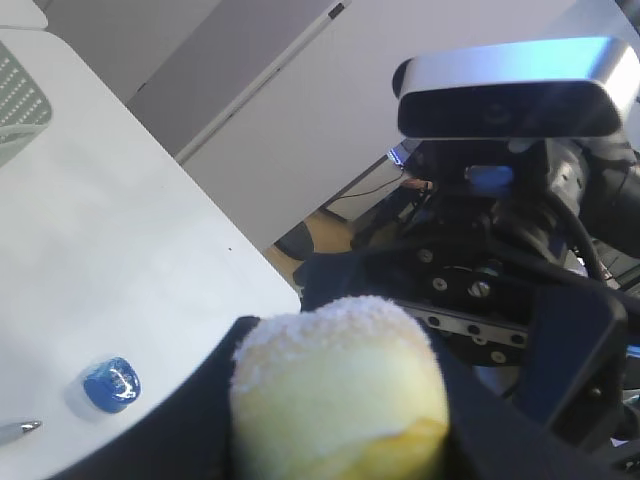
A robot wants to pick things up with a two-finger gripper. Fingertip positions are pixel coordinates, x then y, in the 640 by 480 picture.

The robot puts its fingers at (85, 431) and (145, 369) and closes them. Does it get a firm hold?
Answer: Yes

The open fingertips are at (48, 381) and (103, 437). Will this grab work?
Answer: No

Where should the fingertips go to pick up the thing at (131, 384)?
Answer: [[85, 359], [133, 418]]

